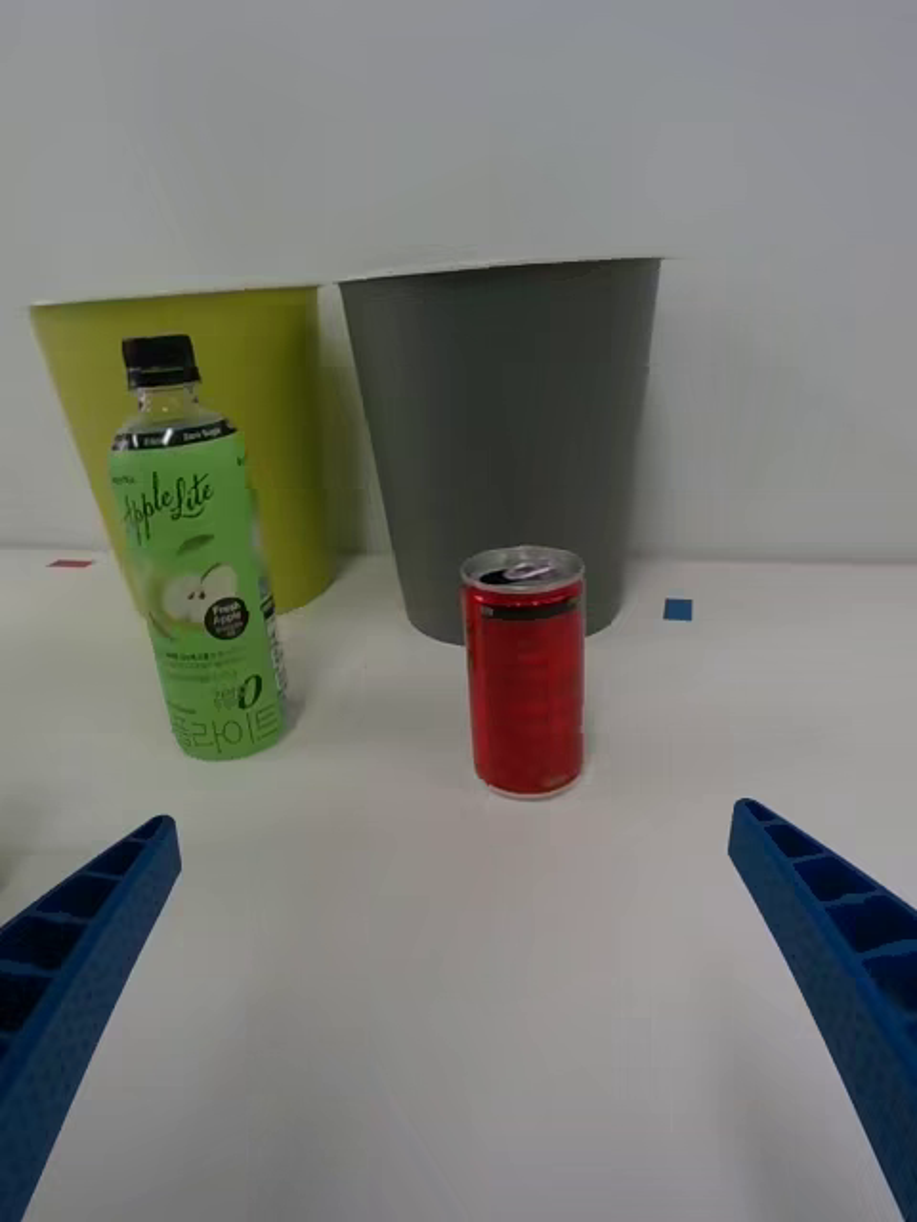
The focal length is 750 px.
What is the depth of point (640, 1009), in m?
0.24
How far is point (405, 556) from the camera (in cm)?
50.3
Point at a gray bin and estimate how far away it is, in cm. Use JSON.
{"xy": [503, 442], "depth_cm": 42.7}
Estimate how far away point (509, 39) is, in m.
0.49
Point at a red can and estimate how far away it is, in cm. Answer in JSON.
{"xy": [524, 674], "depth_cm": 31.6}
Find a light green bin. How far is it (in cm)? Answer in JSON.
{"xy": [287, 421], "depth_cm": 52.5}
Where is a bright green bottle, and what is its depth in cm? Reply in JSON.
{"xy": [197, 560], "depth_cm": 34.6}
